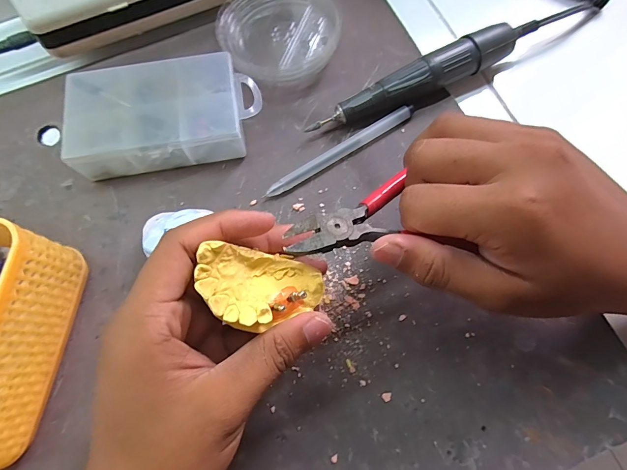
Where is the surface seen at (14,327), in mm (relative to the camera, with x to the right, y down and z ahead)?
(-155, 48, 189)

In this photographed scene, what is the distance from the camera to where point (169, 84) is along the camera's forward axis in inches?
10.08

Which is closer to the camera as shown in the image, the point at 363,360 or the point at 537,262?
the point at 537,262

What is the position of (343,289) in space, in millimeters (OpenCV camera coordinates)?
(20, 36, 240)

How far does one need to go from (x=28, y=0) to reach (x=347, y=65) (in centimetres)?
22.9

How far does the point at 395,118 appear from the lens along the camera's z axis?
273 millimetres

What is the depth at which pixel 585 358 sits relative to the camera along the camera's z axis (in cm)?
22.4

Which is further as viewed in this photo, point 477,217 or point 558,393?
point 558,393

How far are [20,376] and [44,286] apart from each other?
4.9cm

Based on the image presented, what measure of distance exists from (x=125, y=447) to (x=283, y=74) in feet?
0.85

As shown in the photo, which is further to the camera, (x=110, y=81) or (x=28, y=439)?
(x=110, y=81)

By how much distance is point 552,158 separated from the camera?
0.15 metres

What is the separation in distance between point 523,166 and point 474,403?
5.79 inches

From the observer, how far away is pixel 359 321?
23.4 centimetres

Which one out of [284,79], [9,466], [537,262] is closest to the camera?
[537,262]

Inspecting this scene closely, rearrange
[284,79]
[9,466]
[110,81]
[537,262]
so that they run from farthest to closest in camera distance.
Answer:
[284,79], [110,81], [9,466], [537,262]

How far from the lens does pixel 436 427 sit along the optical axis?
0.704ft

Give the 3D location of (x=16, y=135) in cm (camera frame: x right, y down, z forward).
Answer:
(-22.8, -7.6, 27.9)

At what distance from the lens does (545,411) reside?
0.713ft

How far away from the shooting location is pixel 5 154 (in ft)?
0.90

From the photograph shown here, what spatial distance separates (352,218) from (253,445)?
14.5cm

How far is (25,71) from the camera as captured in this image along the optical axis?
301 millimetres

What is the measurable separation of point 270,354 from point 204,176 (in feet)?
0.51
